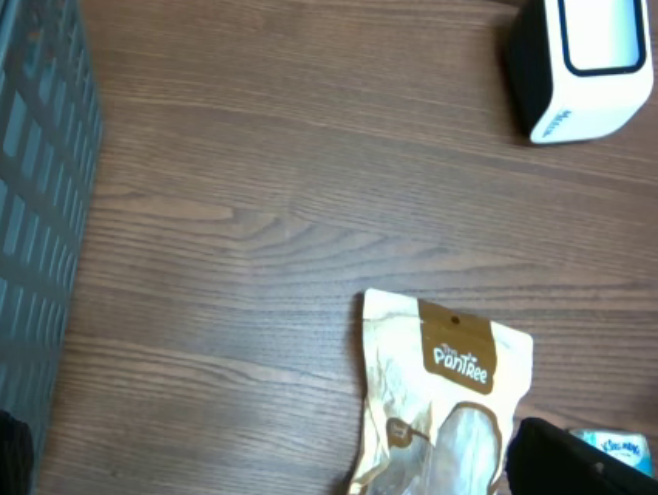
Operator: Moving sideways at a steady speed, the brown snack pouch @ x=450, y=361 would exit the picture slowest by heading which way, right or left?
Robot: left
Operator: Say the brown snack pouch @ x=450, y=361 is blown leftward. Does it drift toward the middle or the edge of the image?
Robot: the middle
